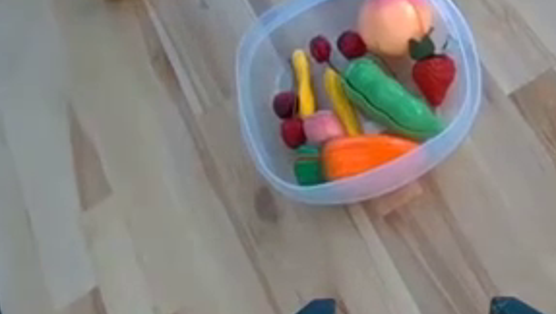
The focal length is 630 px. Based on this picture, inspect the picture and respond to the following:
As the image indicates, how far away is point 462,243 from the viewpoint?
1.388ft

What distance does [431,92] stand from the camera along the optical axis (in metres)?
0.45

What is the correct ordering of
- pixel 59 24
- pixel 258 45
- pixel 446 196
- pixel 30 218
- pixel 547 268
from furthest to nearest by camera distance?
pixel 59 24 > pixel 30 218 > pixel 258 45 > pixel 446 196 > pixel 547 268

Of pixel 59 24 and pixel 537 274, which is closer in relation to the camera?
pixel 537 274

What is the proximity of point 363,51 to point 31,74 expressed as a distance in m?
0.35

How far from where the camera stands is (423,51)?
18.34 inches

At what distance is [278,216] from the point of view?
19.28 inches

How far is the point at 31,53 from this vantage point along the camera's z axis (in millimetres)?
676

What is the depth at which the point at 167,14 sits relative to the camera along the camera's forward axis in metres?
0.62

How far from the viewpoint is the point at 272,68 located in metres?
0.52

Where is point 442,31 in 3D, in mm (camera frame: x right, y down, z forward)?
(129, -96, 485)

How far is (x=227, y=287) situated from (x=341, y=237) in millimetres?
97

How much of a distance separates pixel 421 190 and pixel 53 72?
1.286 feet

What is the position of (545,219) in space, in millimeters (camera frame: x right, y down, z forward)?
(182, 42, 407)

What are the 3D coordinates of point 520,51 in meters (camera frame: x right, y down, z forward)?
(0.183, -0.080, 0.464)

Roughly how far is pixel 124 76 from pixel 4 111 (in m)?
0.14

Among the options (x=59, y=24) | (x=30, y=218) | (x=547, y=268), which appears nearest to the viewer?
(x=547, y=268)

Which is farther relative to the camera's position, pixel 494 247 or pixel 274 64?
pixel 274 64

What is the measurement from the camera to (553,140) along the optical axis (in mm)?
426

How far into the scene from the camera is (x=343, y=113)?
1.541 feet

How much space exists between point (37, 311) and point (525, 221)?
40.2cm

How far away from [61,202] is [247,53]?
219mm

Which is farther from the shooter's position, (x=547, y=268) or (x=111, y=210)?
(x=111, y=210)
